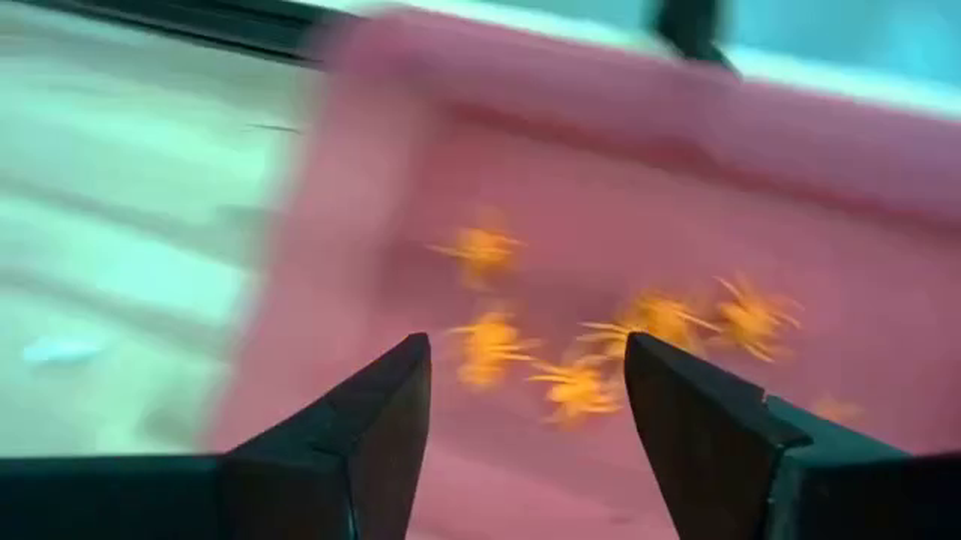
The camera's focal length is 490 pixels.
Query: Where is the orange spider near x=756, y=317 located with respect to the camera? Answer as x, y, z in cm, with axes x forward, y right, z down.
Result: 17.5, 9.6, 1.7
